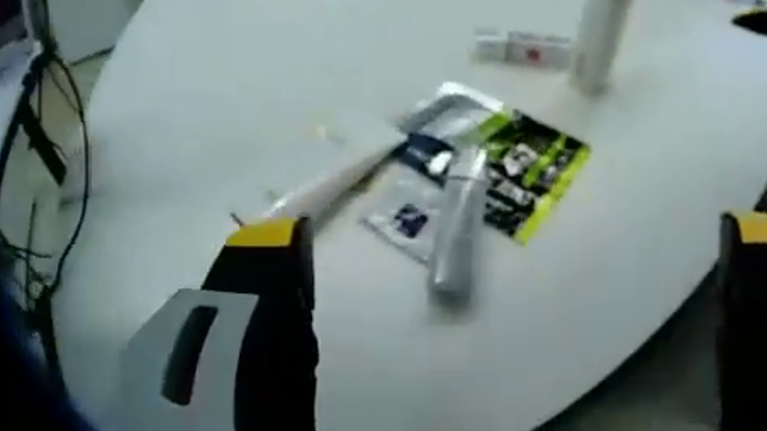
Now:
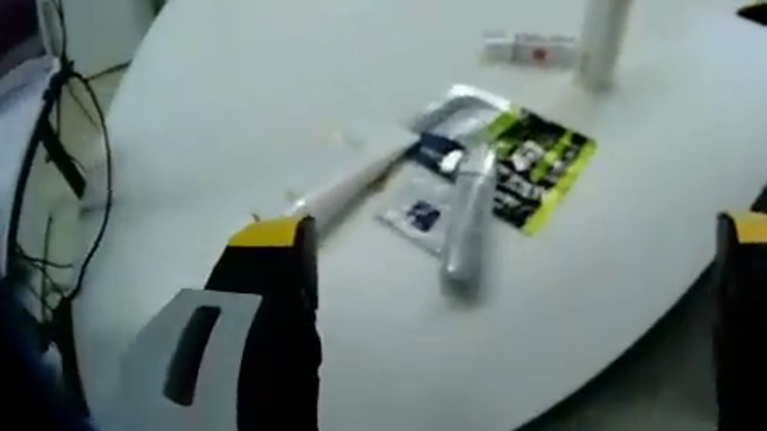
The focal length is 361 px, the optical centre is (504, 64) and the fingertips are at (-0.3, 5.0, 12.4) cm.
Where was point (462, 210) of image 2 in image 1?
[450, 216]
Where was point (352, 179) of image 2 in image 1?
[336, 177]
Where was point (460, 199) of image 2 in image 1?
[449, 204]
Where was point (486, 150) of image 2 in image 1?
[476, 152]
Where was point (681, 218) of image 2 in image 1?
[676, 224]
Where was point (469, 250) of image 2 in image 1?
[458, 259]
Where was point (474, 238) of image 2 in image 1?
[463, 246]
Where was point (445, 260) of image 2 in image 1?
[432, 269]
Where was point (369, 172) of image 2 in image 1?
[354, 171]
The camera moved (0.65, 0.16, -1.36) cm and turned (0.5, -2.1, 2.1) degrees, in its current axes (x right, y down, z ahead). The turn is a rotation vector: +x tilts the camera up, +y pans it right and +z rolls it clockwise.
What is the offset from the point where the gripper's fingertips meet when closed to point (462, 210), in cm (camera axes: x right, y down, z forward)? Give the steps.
In image 1: (450, 216)
Lens distortion: too large to triangulate
Depth by eye ≈ 22.6 cm
Right of the camera ≈ -2.8 cm
Down from the camera ≈ 9.7 cm
From the fingertips = (right, down, depth) - fingertips = (-2.8, 9.7, 22.6) - (-0.3, 5.0, 12.4) = (-2.5, 4.7, 10.2) cm
Between the fingers? no
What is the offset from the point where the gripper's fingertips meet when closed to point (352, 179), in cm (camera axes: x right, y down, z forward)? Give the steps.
In image 1: (336, 177)
Lens distortion: too large to triangulate
Depth by eye ≈ 25.1 cm
Right of the camera ≈ -11.7 cm
Down from the camera ≈ 8.8 cm
From the fingertips = (right, down, depth) - fingertips = (-11.7, 8.8, 25.1) - (-0.3, 5.0, 12.4) = (-11.4, 3.8, 12.7) cm
Between the fingers? no
